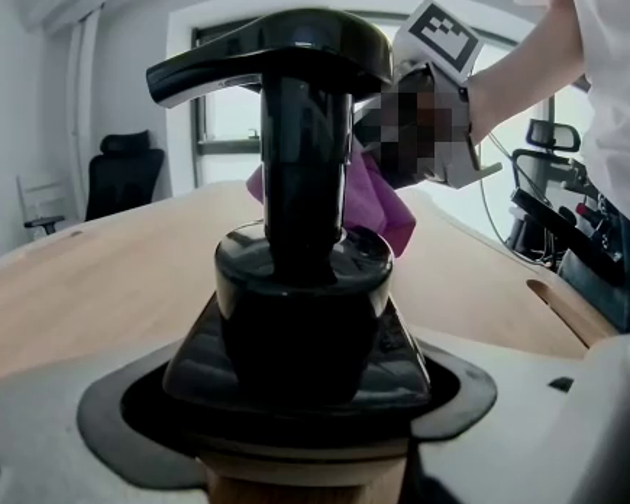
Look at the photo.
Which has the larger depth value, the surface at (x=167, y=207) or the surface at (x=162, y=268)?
the surface at (x=167, y=207)

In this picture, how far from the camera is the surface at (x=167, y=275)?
187 mm

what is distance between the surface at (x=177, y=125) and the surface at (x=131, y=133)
340 mm

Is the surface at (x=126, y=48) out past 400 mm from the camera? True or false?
true

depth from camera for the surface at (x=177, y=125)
1073 mm

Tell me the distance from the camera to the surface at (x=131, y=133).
1003 mm

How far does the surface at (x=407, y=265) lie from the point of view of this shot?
245 mm

